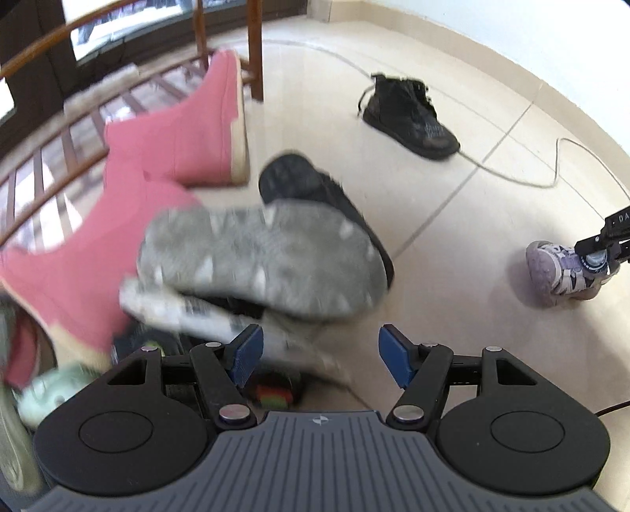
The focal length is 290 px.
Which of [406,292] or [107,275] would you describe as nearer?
[107,275]

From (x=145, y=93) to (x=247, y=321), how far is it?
537mm

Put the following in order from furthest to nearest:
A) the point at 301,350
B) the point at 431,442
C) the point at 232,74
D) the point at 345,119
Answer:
1. the point at 345,119
2. the point at 232,74
3. the point at 301,350
4. the point at 431,442

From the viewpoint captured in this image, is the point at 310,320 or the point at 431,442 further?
the point at 310,320

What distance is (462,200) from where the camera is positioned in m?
0.380

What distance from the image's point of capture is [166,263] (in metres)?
0.202

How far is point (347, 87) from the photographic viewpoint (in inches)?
20.67

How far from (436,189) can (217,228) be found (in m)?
0.303

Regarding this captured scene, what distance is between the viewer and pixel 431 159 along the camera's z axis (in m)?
0.416

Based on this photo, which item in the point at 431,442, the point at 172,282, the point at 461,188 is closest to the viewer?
the point at 431,442

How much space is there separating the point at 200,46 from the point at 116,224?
1.610 feet

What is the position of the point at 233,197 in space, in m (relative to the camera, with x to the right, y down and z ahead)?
(-0.111, -0.076, 0.347)

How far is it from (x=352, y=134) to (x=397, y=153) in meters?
0.077

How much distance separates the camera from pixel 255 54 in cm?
38.9

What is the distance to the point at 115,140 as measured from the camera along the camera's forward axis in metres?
0.293

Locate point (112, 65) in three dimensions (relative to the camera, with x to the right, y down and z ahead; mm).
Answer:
(-576, -531, 516)

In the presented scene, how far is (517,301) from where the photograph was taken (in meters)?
0.303

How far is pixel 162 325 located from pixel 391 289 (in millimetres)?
219

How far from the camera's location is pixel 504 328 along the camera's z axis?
0.928 ft

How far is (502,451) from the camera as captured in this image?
0.139 ft

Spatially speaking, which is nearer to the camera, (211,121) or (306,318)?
(306,318)

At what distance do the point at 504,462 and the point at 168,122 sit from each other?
410 millimetres

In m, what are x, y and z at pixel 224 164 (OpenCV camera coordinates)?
(-0.112, -0.108, 0.312)
